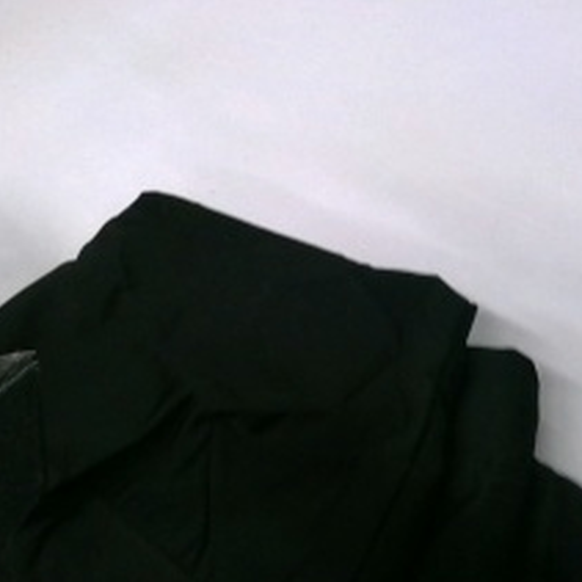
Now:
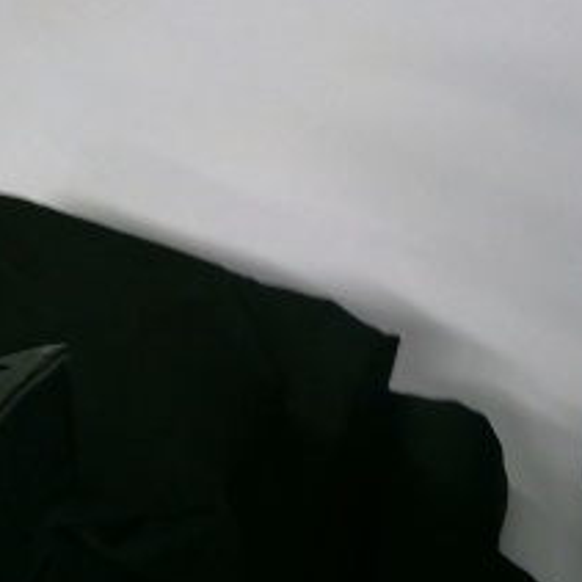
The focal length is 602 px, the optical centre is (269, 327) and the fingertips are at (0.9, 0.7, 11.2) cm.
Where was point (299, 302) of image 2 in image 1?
[407, 280]
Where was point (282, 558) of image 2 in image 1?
[377, 450]
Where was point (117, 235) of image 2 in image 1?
[252, 228]
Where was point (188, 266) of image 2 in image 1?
[314, 253]
